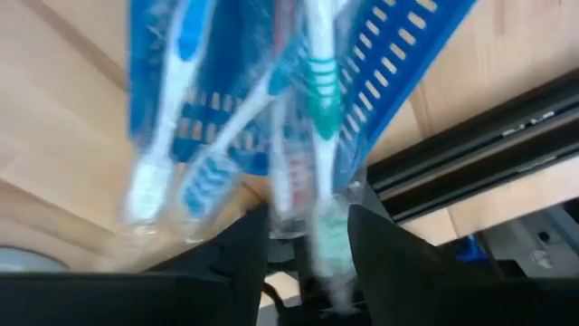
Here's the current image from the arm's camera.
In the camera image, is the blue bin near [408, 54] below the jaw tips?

no

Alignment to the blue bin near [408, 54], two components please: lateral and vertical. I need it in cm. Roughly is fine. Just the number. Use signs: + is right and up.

+4, +6

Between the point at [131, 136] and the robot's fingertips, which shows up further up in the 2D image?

the point at [131, 136]

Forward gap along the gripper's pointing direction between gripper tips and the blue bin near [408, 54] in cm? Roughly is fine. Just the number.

4

